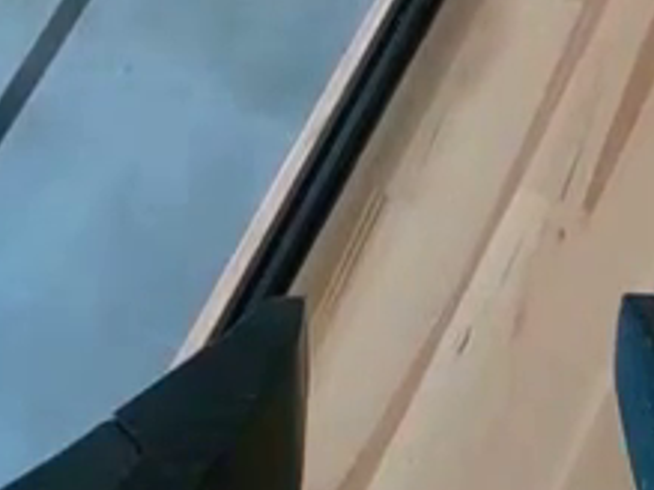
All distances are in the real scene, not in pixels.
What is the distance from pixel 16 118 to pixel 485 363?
66.92 inches

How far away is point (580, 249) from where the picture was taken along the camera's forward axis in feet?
1.604

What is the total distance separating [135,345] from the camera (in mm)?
1678

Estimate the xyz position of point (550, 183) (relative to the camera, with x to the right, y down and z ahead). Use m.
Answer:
(0.120, -0.033, 0.508)

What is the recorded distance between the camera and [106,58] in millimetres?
1952

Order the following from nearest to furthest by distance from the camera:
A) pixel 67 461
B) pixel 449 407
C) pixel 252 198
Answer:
1. pixel 67 461
2. pixel 449 407
3. pixel 252 198

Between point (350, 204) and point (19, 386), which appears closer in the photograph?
point (350, 204)

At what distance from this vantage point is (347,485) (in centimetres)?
50.1

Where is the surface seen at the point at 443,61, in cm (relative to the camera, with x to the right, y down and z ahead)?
(6.9, -10.9, 56.2)

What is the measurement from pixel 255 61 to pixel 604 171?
1.345 meters

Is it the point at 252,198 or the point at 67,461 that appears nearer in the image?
the point at 67,461

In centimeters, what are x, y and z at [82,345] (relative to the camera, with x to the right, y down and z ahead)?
(-42.3, 17.1, 172.7)

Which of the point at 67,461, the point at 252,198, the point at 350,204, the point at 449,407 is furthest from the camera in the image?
the point at 252,198

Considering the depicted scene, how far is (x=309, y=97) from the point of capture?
5.569ft

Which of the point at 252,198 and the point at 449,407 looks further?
the point at 252,198

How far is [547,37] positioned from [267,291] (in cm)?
21.5

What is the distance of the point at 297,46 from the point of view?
1.750 m

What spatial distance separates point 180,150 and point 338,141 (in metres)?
1.261

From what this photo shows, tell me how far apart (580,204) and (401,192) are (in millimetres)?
102

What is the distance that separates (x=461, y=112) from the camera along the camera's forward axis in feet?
1.793

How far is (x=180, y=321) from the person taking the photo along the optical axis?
1.654 metres

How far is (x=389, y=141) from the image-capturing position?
1.834 ft

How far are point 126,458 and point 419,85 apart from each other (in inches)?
20.14
